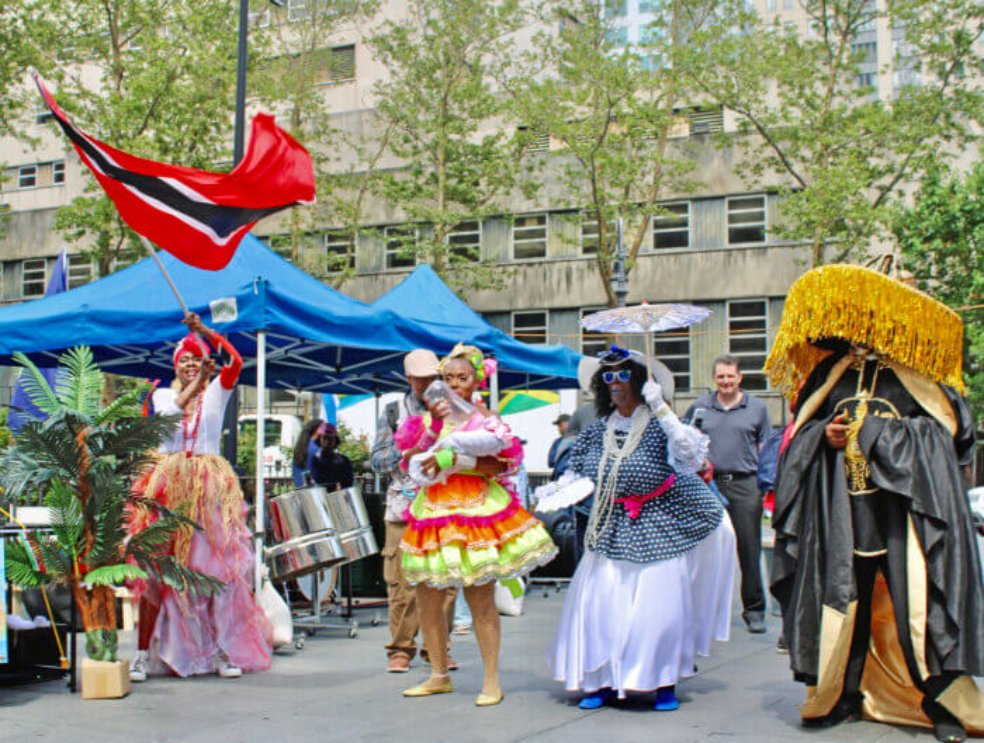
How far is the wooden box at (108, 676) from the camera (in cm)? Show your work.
Endpoints: (79, 680), (130, 680)
True size ≈ 27.6 cm
Apparent size = 130 − 79 = 51 px
Focal length ≈ 1140 px
Depth = focal length × true size ÷ apparent size = 1140 × 27.6 ÷ 51 = 616.9 cm
